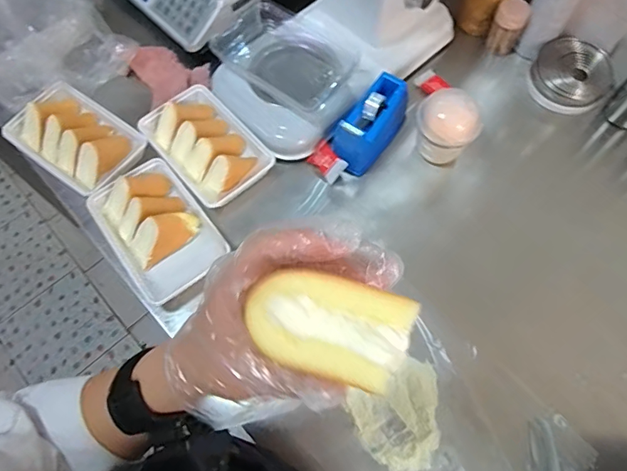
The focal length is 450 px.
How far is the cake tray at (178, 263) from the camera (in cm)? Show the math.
Opposite edges: (118, 177), (193, 284)
Actual span ≈ 18.8 cm
Span in the image = √((193 - 118)² + (284 - 177)²) = 131 px
Depth = focal length · actual span / span in the image = 450 · 18.8 / 131 = 64.6 cm
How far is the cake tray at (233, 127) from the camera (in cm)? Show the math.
Opposite edges: (168, 101), (248, 189)
Actual span ≈ 18.6 cm
Span in the image = √((248 - 168)² + (189 - 101)²) = 119 px
Depth = focal length · actual span / span in the image = 450 · 18.6 / 119 = 70.3 cm
